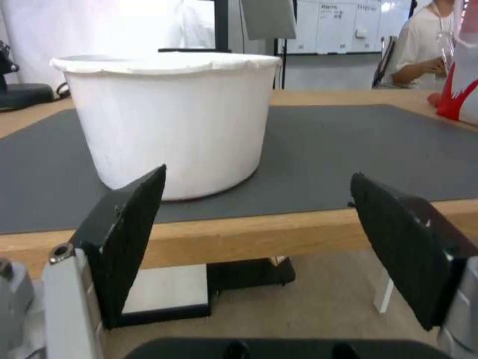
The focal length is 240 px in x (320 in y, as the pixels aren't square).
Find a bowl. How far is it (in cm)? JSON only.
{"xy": [174, 125], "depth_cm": 20.4}
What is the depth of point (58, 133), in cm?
40.0
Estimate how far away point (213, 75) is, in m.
0.20
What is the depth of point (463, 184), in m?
0.28
